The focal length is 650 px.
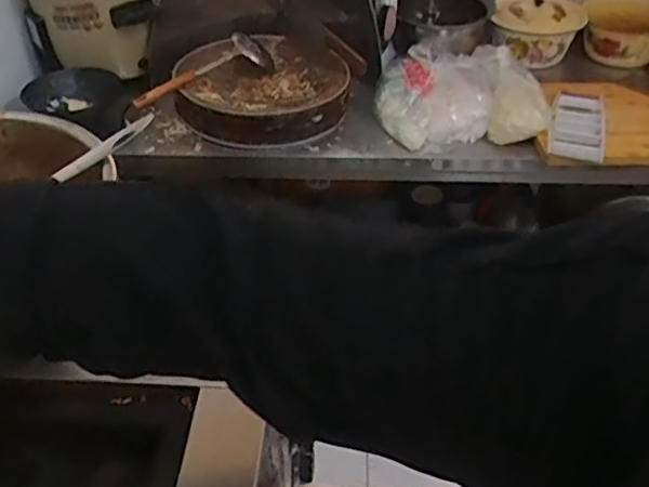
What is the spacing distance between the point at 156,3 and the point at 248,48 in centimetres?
22.6

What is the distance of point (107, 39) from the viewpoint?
4.474 ft

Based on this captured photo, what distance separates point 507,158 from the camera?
126.9cm

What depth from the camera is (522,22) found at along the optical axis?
1.52m

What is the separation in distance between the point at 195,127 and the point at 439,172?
0.49 m

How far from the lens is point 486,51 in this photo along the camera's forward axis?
1385 mm

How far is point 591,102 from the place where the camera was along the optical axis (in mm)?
1395

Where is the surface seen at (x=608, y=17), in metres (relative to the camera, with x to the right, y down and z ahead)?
(0.724, -0.575, 1.664)

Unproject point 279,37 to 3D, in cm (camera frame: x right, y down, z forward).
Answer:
(-10.1, -46.4, 146.9)

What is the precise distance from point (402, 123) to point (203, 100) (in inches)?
15.56

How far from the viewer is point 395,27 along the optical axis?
1391 mm

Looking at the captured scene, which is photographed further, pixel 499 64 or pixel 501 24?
pixel 501 24

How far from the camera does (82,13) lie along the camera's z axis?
134.6cm

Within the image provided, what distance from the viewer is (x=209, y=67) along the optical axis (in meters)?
1.38

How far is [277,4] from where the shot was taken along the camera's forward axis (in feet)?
4.68

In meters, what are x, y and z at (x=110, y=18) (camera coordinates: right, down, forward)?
(-0.432, -0.454, 1.321)

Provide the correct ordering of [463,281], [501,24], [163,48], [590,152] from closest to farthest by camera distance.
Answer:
[463,281]
[590,152]
[163,48]
[501,24]

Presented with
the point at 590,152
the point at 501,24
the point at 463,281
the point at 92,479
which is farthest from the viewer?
the point at 501,24

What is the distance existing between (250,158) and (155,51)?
0.990 feet

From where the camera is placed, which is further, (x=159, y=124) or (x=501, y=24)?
(x=501, y=24)

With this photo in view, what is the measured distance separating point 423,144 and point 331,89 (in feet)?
0.75

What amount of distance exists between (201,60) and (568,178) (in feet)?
2.62
